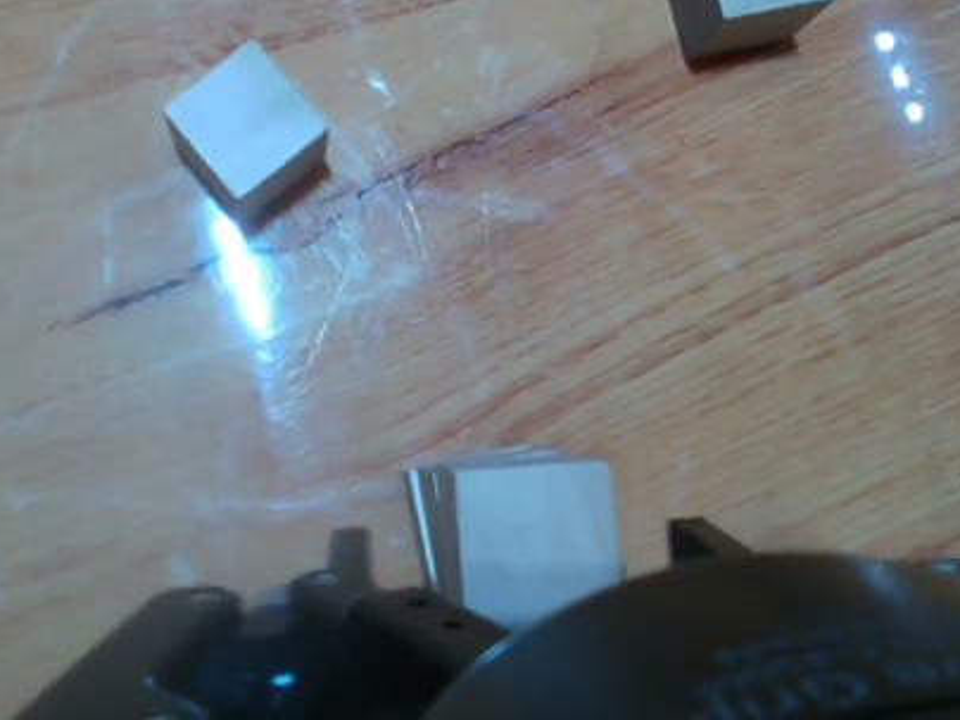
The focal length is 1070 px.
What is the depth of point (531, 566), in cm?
19.8
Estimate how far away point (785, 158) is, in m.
0.299
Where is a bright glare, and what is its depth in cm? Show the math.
Location: (245, 279)
Endpoints: (212, 211), (272, 333)
Size in pixels = √((272 - 212)² + (333 - 211)²) = 136 px
Physical size ≈ 3.7 cm
Depth = focal length × physical size / size in pixels = 1070 × 3.7 / 136 = 29.1 cm
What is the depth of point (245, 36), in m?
0.300
